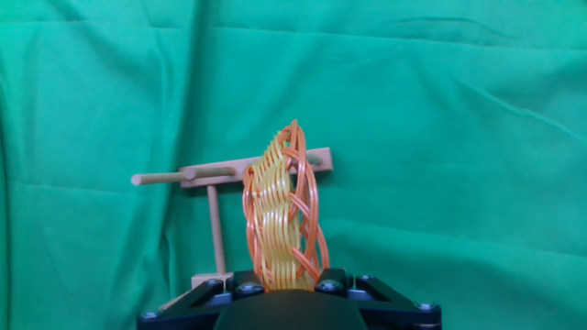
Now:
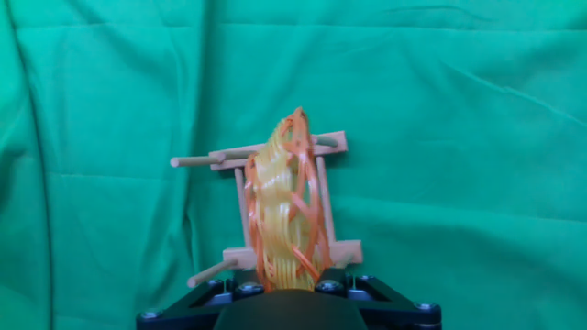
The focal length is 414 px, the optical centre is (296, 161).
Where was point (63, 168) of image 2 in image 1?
[29, 177]
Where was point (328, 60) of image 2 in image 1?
[330, 71]
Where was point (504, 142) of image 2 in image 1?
[521, 170]
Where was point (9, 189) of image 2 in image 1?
out of view
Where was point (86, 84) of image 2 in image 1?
[60, 86]
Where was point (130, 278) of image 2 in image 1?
[98, 304]
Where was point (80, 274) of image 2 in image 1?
[42, 297]
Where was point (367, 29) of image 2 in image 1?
[373, 39]
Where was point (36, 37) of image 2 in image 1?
[7, 31]
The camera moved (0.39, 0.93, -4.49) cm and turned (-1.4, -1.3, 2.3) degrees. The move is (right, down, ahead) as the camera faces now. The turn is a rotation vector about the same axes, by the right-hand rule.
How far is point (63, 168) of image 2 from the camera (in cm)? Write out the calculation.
Same point in image 1: (29, 177)
Lens distortion: small
Corrected for the turn = (29, 177) rotated by (1.4, 1.3, -2.3) degrees = (43, 177)
Disparity in x = 43 - 63 = -20 px
Pixels from centre = 43 - 296 = -253 px
Depth = (focal length × move right - pixels from centre × move ahead) / disparity = (414 × 0.39 - (-253) × (-4.49)) / (-20) = (161.46 - 1135.97) / (-20) = -974.51 / (-20) = 48.7 cm
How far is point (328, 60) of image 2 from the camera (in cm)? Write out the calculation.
Same point in image 1: (330, 71)
Lens distortion: small
Corrected for the turn = (330, 71) rotated by (1.4, 1.3, -2.3) degrees = (336, 59)
Disparity in x = 336 - 328 = 8 px, too small to triangulate
Depth by eye ≈ 45.3 cm
